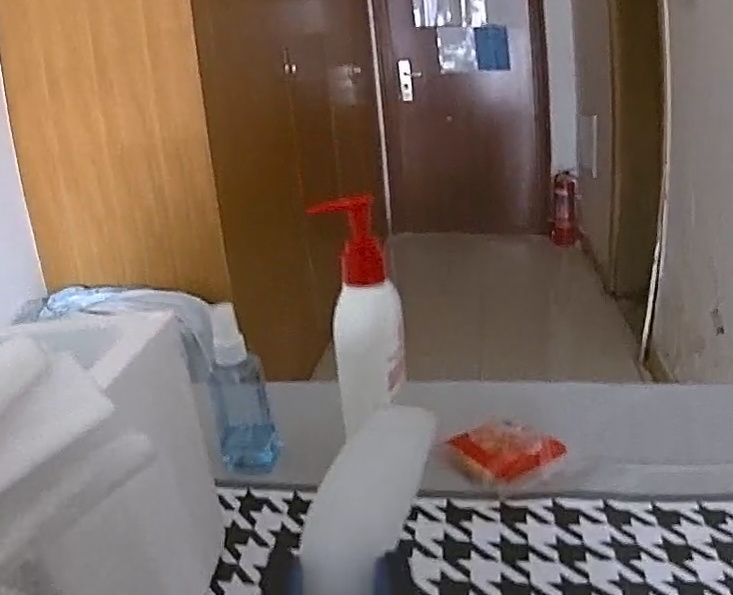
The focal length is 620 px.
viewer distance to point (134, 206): 147.3 centimeters.
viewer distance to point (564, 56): 340.5 centimeters.
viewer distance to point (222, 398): 42.6 centimeters.
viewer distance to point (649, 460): 41.2 centimeters.
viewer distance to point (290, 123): 201.8 centimeters.
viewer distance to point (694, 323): 163.2 centimeters.
